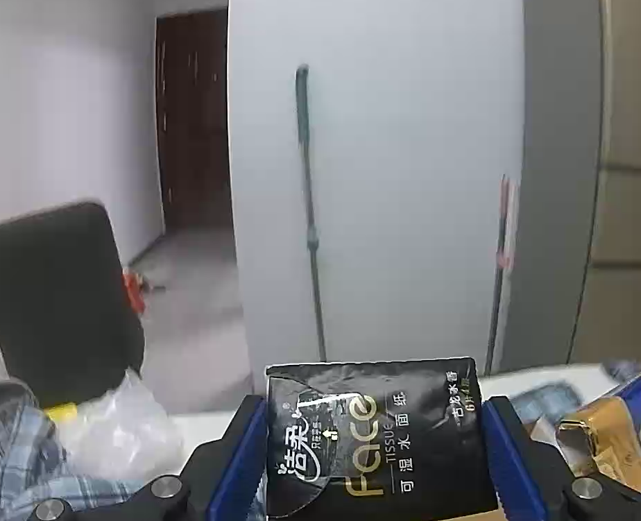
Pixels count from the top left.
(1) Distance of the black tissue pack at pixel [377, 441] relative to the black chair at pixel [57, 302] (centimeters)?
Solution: 96.4 cm
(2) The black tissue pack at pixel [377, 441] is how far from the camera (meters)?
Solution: 0.106 m
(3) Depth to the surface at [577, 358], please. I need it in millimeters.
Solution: 988 mm
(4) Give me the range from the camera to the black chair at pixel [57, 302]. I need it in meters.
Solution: 0.841 m
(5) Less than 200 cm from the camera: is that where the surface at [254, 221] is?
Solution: Yes
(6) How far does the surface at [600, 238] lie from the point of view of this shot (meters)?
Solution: 0.880 m
